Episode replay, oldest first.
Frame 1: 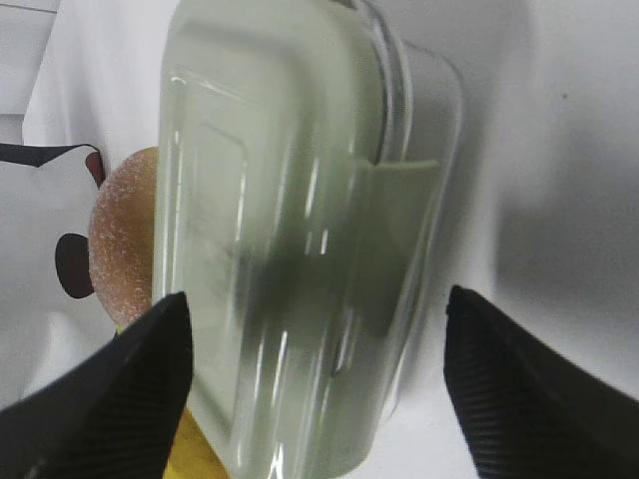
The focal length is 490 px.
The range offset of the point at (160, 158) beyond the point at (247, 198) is 4.4 cm.
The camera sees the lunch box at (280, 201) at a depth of 11.7 cm.
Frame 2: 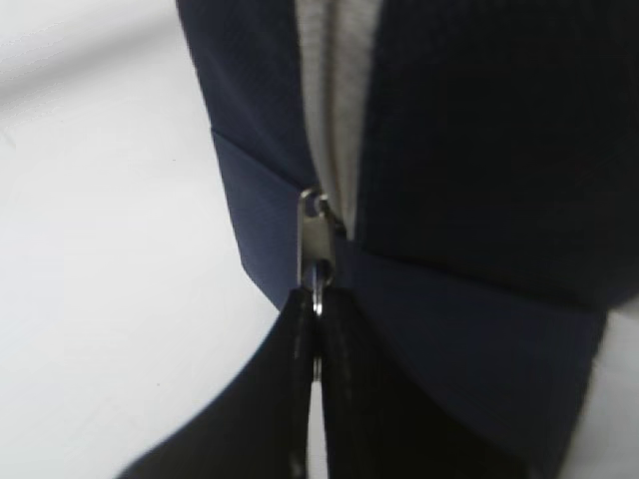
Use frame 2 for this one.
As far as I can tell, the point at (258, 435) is 6.4 cm from the camera.
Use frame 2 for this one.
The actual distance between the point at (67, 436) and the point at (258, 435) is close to 16.3 cm.
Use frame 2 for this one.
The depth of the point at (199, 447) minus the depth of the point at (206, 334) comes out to -15.0 cm.
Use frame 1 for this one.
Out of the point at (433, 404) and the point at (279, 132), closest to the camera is the point at (279, 132).
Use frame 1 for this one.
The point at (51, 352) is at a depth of 39.4 cm.
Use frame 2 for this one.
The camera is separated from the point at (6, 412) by 19.9 cm.
